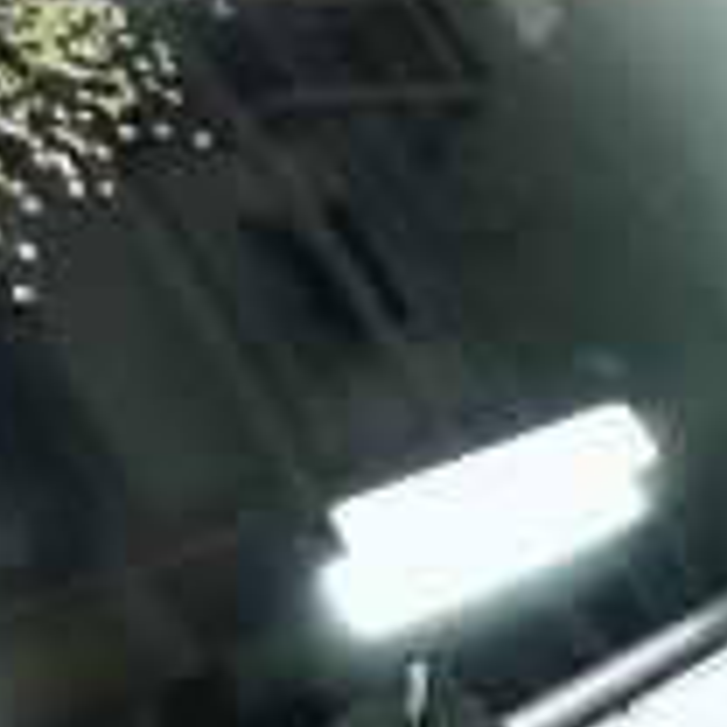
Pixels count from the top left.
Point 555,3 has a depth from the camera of 0.792 m.
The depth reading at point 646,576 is 0.585 m.
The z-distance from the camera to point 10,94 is 0.525 m.
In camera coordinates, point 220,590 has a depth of 0.462 m.
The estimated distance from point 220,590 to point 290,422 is 0.074 m.
